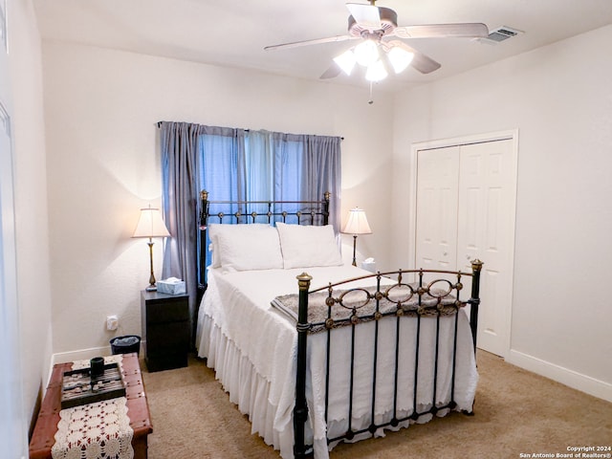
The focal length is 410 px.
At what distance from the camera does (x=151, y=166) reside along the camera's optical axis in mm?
3688

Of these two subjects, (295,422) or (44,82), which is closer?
(295,422)

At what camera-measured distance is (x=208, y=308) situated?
3514 millimetres

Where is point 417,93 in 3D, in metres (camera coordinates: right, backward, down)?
(1.25, -4.58, -1.53)

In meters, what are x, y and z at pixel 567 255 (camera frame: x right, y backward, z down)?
(2.04, -3.19, 0.21)

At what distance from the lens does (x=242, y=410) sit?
2672 millimetres

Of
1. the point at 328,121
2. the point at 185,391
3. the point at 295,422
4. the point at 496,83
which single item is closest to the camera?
the point at 295,422

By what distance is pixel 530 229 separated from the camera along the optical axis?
11.4 feet

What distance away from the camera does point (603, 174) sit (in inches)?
117

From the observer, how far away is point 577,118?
10.2ft

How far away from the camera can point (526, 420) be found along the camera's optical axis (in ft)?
8.68

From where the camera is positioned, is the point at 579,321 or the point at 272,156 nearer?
the point at 579,321

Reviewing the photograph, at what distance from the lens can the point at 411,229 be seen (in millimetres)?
4727

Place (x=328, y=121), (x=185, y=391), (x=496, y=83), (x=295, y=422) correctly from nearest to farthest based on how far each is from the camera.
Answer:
1. (x=295, y=422)
2. (x=185, y=391)
3. (x=496, y=83)
4. (x=328, y=121)

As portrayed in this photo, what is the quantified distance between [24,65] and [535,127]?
365cm

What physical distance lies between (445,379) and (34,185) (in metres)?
2.89

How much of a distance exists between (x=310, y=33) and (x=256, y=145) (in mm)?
1275

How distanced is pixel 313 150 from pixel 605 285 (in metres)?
2.79

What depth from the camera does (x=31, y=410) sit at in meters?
1.84

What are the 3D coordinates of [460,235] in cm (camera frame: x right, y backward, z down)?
(157, -415, 6)

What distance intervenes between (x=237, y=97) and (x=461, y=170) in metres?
2.34

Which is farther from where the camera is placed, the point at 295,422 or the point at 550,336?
the point at 550,336

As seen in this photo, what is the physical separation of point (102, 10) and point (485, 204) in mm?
3485
